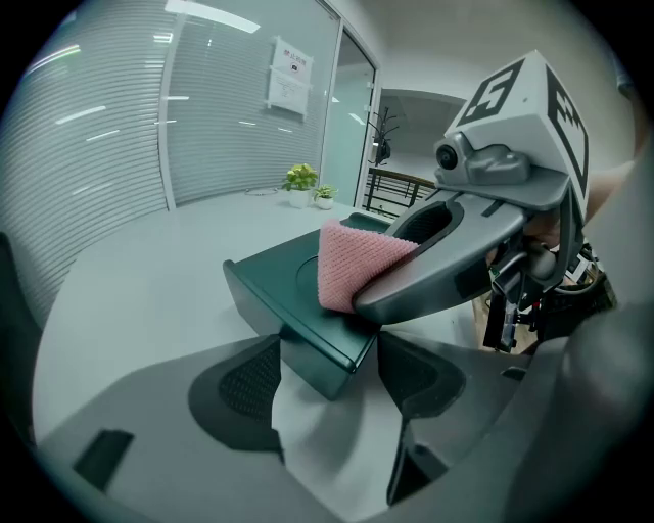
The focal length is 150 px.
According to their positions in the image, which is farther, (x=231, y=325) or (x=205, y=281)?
(x=205, y=281)

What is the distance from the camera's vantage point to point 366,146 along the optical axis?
1.642 metres

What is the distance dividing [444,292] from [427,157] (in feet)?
14.686

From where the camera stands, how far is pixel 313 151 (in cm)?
102.4

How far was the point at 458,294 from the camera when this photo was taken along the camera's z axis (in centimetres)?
6.9

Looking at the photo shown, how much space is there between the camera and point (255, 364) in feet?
0.151

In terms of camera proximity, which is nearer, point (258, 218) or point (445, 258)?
point (445, 258)

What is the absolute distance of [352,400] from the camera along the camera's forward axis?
102 mm

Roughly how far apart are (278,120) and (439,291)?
1.096 m

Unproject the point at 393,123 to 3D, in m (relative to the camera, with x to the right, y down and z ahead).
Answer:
(1.611, -3.308, 2.782)

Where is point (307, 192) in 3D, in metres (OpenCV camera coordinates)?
(-0.067, -0.238, 0.507)

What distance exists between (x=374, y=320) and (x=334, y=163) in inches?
64.88

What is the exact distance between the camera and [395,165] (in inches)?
134.39

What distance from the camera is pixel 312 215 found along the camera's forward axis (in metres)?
0.490

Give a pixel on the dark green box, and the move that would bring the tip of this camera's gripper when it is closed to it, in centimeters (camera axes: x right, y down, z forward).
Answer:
[297,287], offset (-3.1, -3.2, 1.2)

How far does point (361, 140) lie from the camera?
1558mm

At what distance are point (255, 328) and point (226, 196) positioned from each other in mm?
746

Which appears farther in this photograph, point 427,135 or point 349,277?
point 427,135
